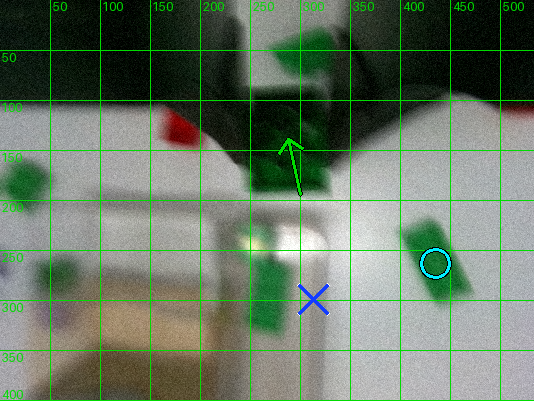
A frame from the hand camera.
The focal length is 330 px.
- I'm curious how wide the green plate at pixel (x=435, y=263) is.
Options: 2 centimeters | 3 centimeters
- 3 centimeters
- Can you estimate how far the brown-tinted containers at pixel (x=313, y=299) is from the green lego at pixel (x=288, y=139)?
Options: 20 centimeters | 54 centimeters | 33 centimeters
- 20 centimeters
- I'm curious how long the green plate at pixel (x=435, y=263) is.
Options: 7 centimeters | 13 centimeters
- 7 centimeters
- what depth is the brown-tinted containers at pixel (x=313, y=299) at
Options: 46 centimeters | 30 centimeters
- 30 centimeters
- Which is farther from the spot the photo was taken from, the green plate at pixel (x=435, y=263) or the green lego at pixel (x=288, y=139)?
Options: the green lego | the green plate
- the green plate
